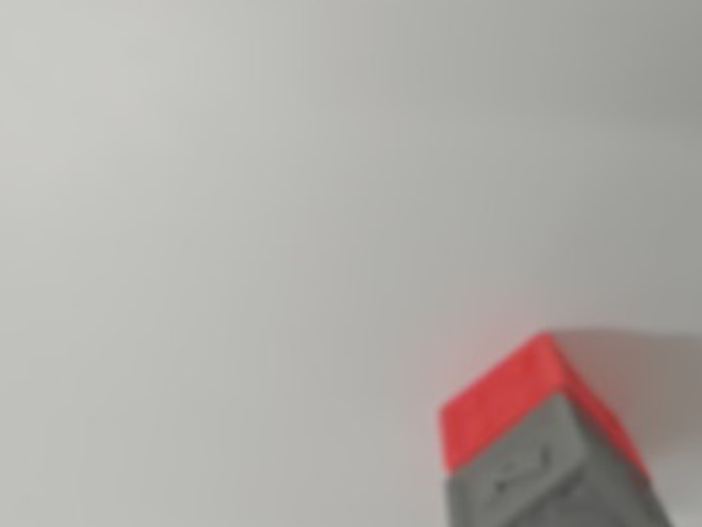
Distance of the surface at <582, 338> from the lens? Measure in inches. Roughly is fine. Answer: 16 inches.
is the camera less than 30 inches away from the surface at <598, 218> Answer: Yes.
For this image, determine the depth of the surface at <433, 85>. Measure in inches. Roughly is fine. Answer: 15 inches.
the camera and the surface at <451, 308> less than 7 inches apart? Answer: No.
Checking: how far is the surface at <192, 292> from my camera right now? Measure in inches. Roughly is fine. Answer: 16 inches.
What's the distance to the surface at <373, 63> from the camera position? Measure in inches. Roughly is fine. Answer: 15 inches.
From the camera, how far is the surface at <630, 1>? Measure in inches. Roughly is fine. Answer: 15 inches.
